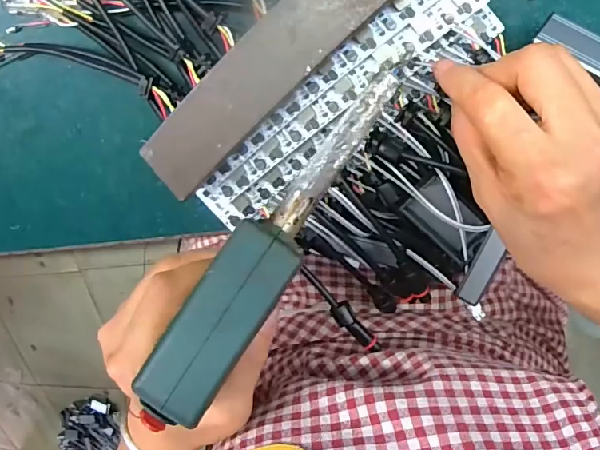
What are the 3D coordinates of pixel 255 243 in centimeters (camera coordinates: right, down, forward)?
(-1.6, 0.7, 17.4)

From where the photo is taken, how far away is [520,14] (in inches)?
9.29

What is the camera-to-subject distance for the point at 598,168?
0.160 metres

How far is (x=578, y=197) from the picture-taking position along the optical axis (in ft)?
0.538

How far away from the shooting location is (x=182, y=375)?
164 millimetres

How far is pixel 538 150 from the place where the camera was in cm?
16.7

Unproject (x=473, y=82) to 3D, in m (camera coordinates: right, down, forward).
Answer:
(0.071, -0.059, 0.190)

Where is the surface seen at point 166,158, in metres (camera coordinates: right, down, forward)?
(-0.068, -0.031, 0.240)

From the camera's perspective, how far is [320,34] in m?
0.208

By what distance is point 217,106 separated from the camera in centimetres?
22.7

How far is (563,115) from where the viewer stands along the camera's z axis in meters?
0.169

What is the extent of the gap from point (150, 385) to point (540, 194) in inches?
6.21

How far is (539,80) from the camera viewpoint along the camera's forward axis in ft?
0.572
